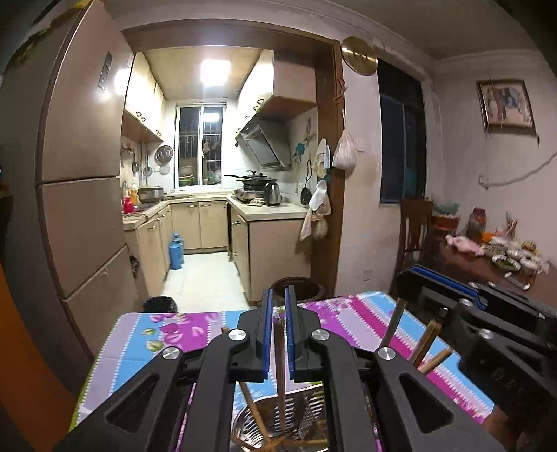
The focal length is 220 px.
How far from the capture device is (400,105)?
153.2 cm

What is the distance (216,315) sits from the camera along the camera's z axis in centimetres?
49.6

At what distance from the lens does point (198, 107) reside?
2914 millimetres

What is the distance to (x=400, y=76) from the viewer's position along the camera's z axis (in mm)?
1490

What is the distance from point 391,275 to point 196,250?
2.48 meters

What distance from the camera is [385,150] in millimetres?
1517

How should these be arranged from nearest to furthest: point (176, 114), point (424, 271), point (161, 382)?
1. point (161, 382)
2. point (424, 271)
3. point (176, 114)

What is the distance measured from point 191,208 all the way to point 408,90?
9.682 feet

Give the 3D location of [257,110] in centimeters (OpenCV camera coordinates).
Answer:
(-18.6, -104.9, 176.4)

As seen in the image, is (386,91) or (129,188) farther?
(129,188)

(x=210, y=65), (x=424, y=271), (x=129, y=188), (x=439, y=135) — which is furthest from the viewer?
(x=129, y=188)

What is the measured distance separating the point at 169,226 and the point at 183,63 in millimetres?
1970

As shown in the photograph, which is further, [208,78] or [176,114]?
[176,114]

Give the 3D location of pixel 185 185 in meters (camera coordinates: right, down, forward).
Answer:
(-1.461, -0.645, 3.135)

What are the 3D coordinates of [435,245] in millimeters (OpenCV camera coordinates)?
(1401, 155, 1555)

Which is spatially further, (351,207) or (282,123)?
(282,123)

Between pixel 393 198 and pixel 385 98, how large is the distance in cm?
89.2

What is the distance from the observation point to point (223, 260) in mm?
2736

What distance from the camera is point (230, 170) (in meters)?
3.27

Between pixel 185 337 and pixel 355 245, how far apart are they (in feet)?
4.46

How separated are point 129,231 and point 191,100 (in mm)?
2576

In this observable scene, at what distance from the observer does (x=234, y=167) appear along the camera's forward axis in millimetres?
3265

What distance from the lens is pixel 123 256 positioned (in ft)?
2.82
